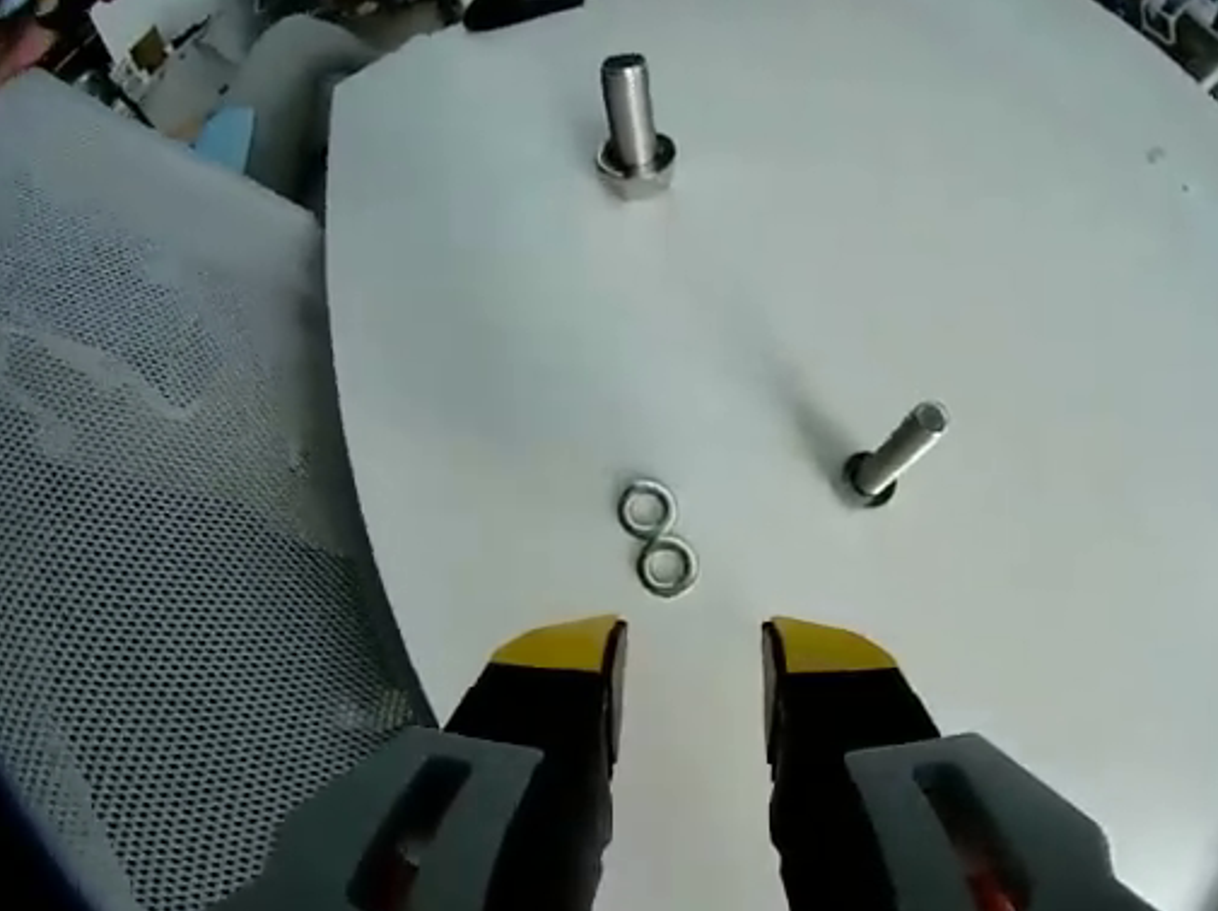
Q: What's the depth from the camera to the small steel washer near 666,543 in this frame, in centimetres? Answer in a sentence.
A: The small steel washer near 666,543 appears at a camera distance of 15.7 cm.
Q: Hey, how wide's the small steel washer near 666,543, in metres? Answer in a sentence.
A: A grasp on the small steel washer near 666,543 requires a jaw opening of about 0.019 m.
